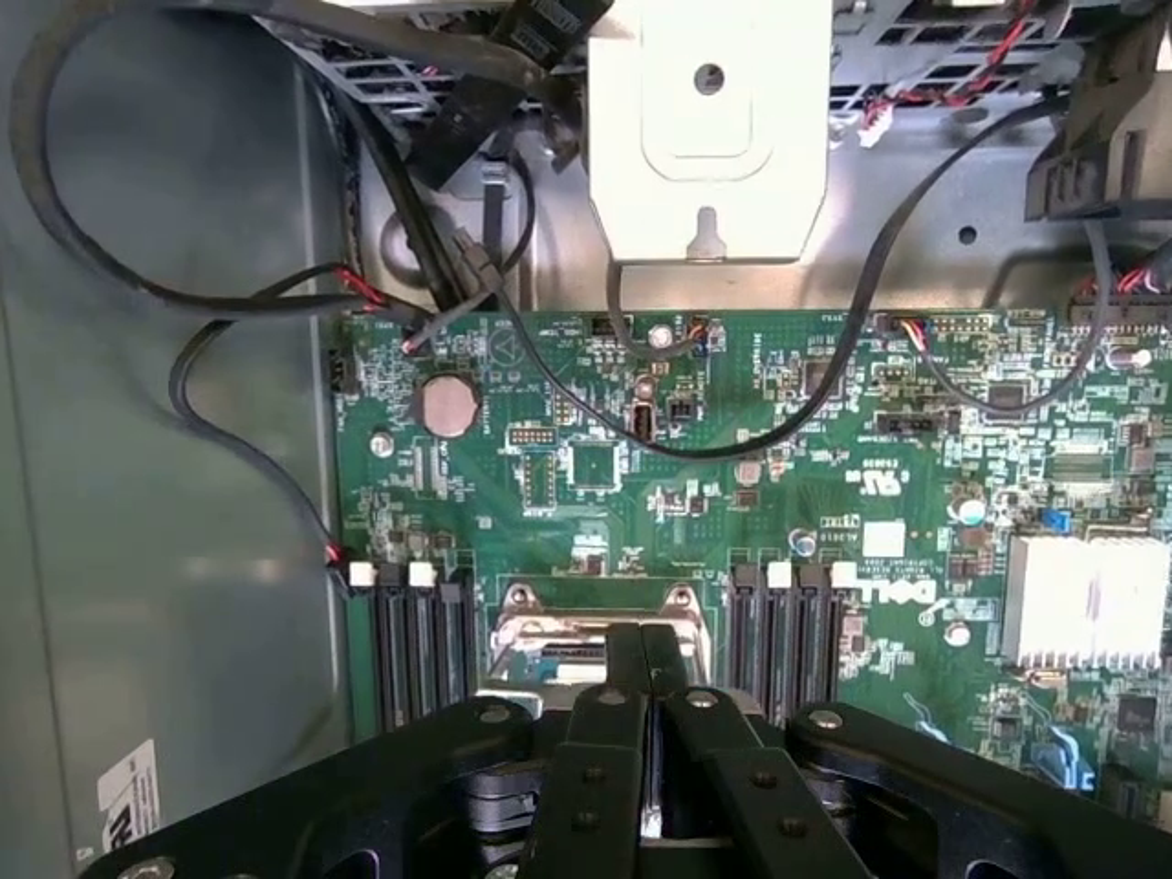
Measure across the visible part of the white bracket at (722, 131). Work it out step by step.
True size ≈ 4.9 cm
Opposite edges: (588, 131), (826, 131)
Size in the image = 826 - 588 = 238 px
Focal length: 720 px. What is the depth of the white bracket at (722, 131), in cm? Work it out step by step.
Depth = focal length × true size / size in the image = 720 × 4.9 / 238 = 14.8 cm
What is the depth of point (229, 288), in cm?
18.9
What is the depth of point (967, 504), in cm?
23.0
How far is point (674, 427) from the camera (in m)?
0.240
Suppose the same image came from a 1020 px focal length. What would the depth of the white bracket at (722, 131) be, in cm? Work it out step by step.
Depth = focal length × true size / size in the image = 1020 × 4.9 / 238 = 21.0 cm
